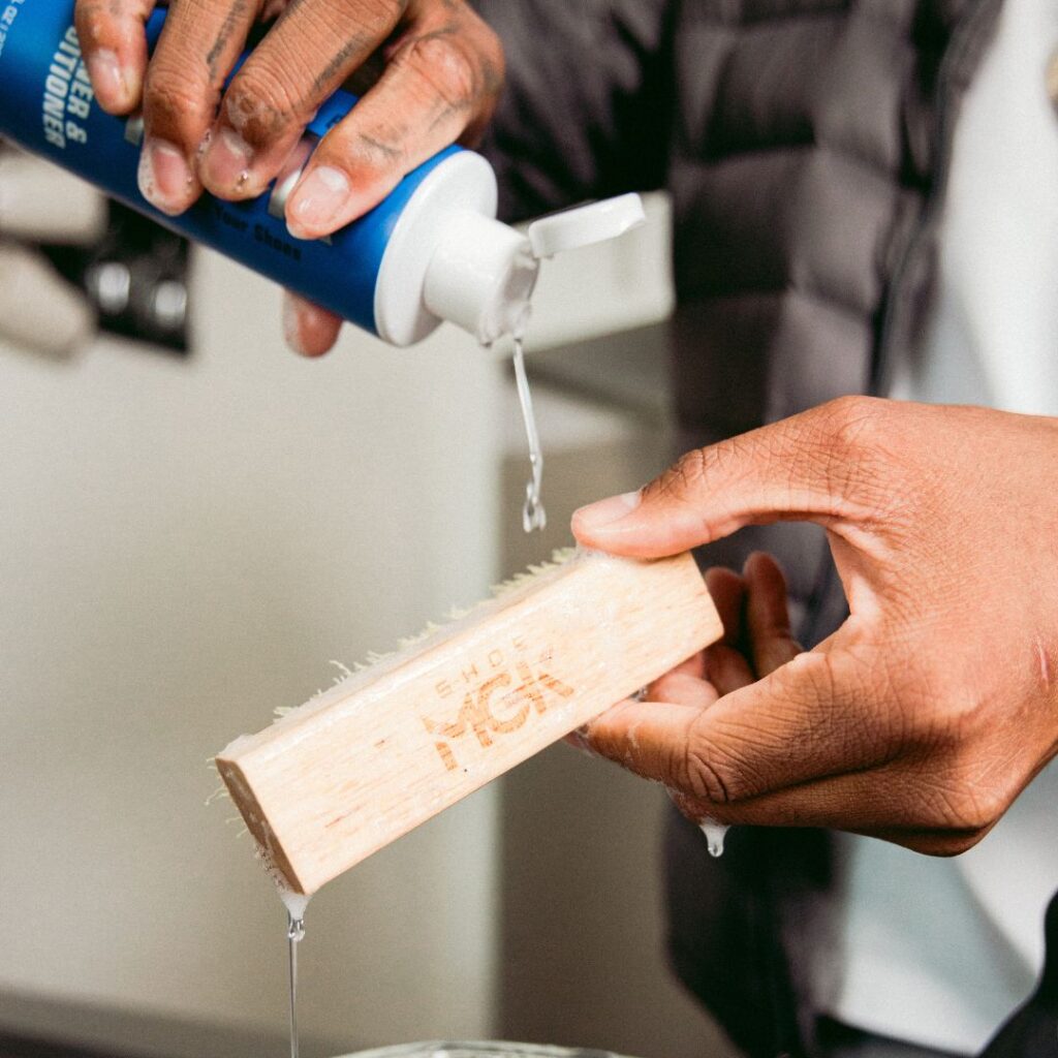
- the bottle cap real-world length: 1.1 inches
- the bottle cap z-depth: 14.5 inches
